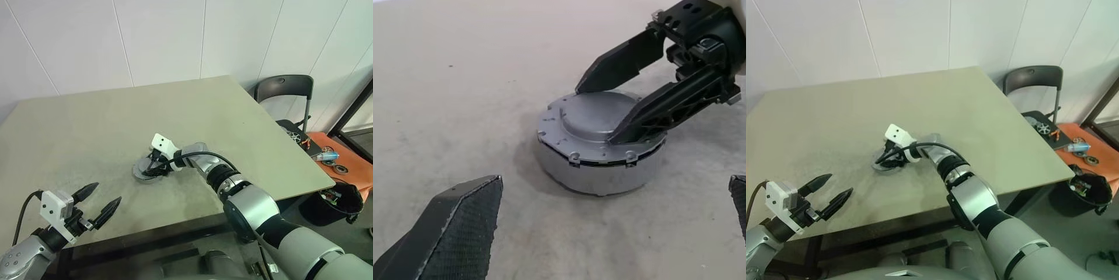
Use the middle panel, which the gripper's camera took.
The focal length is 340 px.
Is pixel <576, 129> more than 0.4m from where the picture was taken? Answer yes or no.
No.
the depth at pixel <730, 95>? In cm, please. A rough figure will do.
Looks like 20cm.
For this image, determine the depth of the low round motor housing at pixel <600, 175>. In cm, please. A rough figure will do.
20cm from the camera.
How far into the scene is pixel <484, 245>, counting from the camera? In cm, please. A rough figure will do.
Somewhere near 9cm.
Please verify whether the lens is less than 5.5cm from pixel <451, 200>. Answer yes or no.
No.
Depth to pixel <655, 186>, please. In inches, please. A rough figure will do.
Pixel <655, 186> sits about 9in away.
